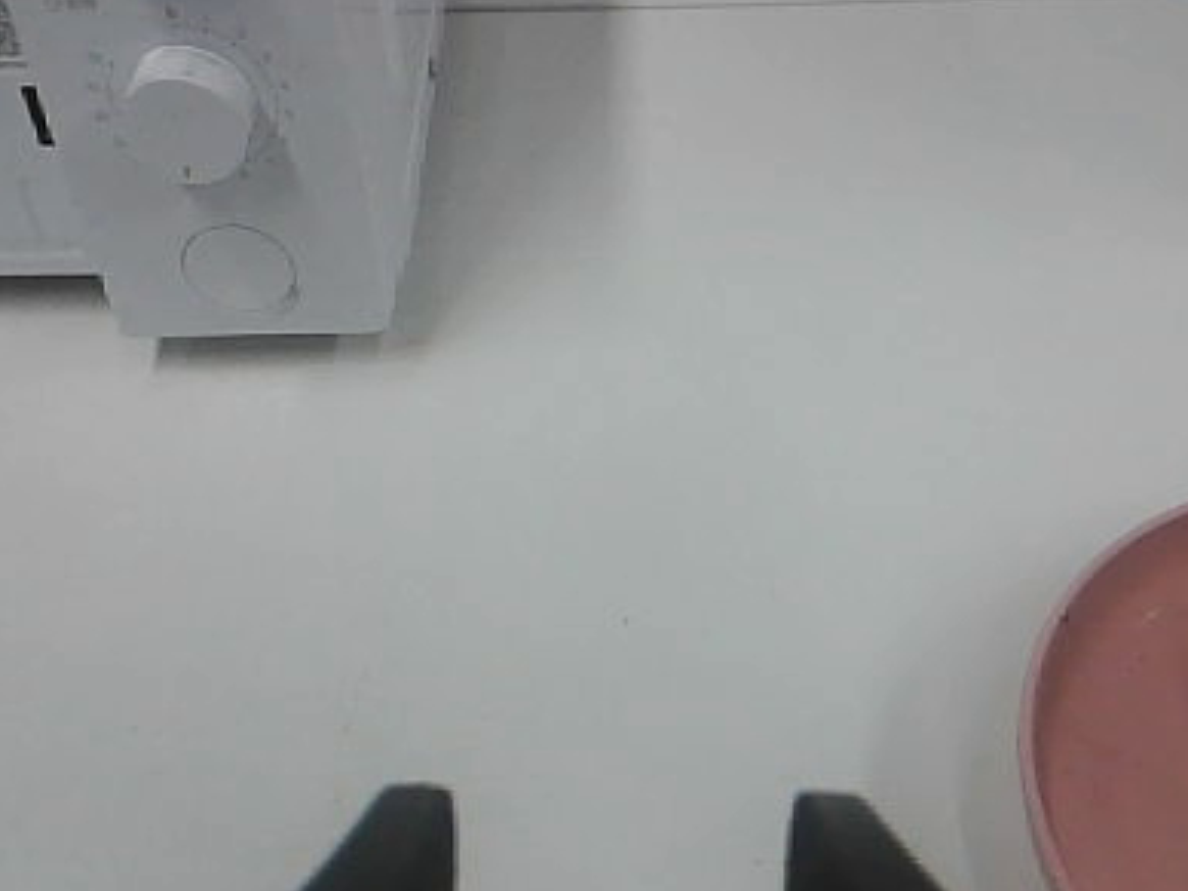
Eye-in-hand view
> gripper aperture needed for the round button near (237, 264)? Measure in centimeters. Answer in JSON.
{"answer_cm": 3.2}
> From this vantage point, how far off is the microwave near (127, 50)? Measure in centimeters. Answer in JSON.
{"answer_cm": 39.0}
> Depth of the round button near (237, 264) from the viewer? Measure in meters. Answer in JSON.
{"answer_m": 0.439}
